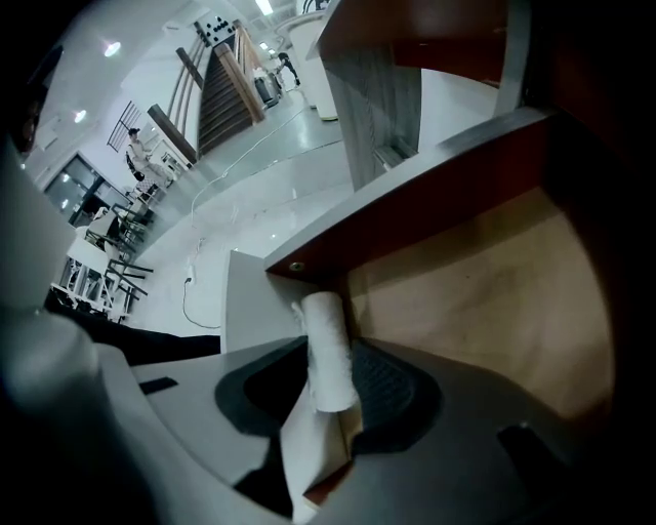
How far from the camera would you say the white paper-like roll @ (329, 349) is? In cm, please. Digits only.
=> 10.2
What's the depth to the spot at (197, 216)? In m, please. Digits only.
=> 0.953
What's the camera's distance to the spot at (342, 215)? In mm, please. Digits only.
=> 74
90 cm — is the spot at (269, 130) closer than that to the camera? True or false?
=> false
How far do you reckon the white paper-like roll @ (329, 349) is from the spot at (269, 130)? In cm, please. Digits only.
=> 192.0
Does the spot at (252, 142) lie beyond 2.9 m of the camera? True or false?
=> false
